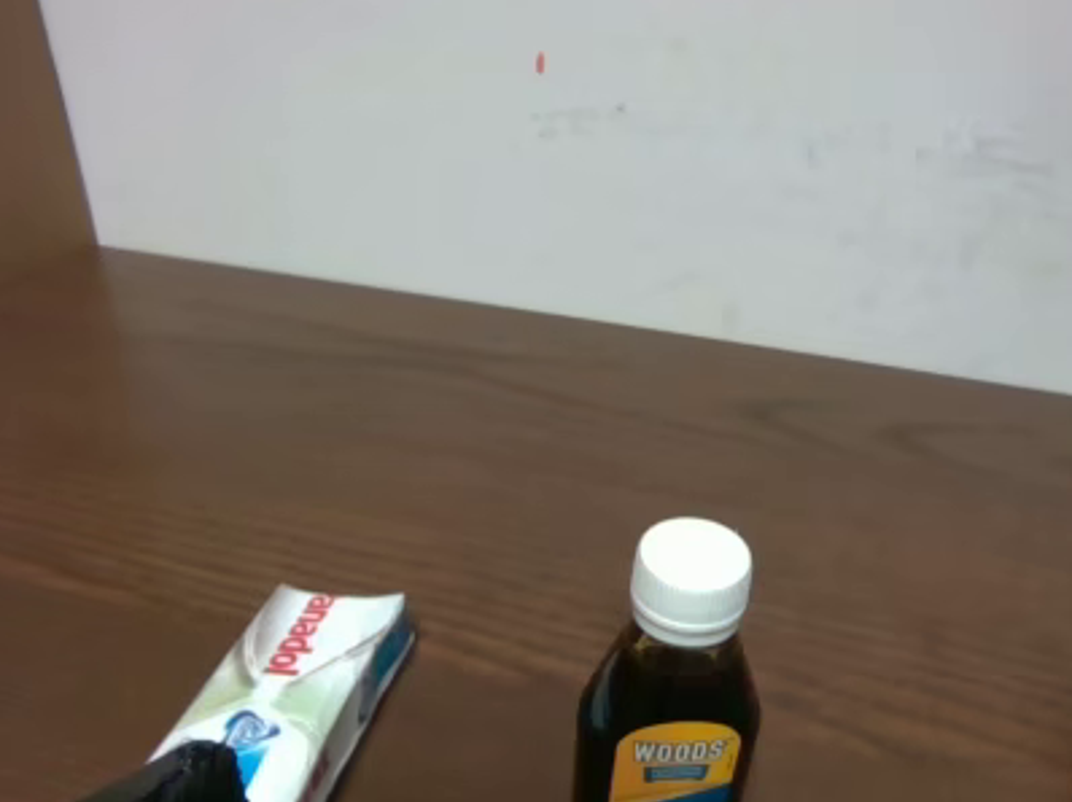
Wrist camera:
**Question:** Can I get the width of the white cap? [cm] A rough figure will do. Reply in plain English.
**Answer:** Looks like 3 cm.

**Question:** Give me the direct distance from the white cap at [693, 577] to the white toothpaste box at [300, 727]. [cm] A rough figure will do. Reply in plain English.
**Answer:** Estimated: 13 cm.

**Question:** What's the distance to the white cap from the camera position? [cm] A rough figure will do. Reply in plain English.
**Answer:** 21 cm from the camera.

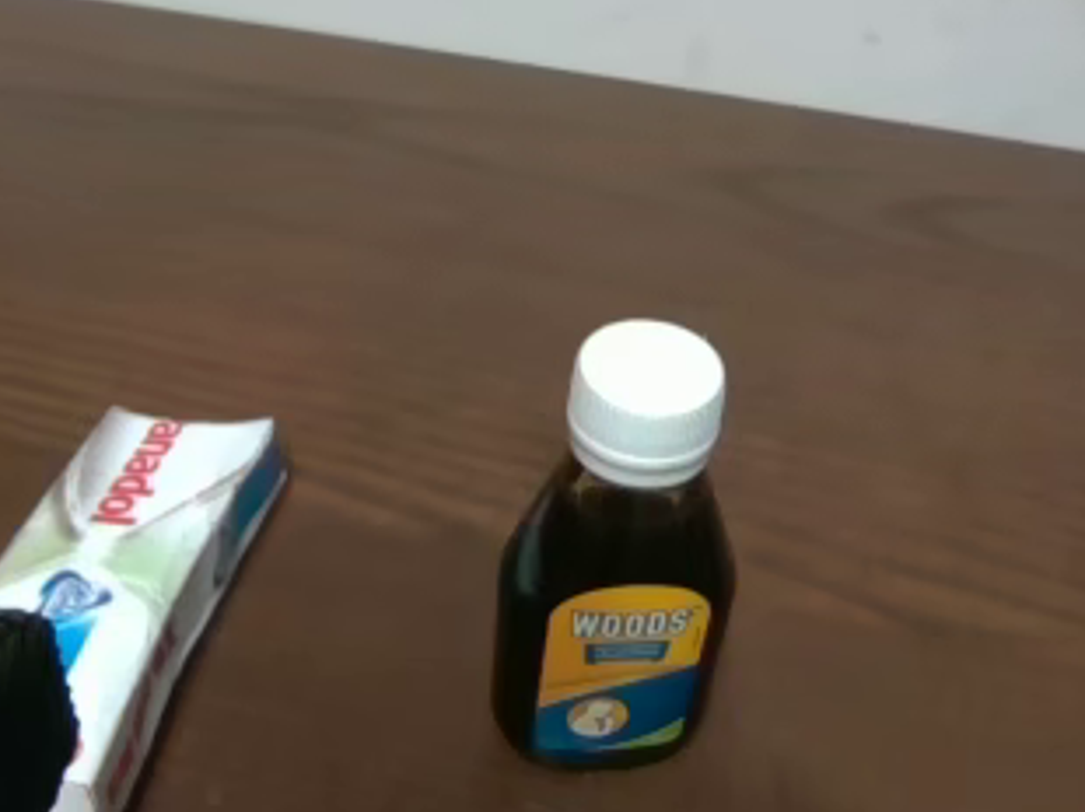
**Question:** Can I get the width of the bottle? [cm] A rough figure will do. Reply in plain English.
**Answer:** Looks like 5 cm.

**Question:** What's the distance to the bottle from the camera position? [cm] A rough figure will do. Reply in plain English.
**Answer:** 23 cm from the camera.

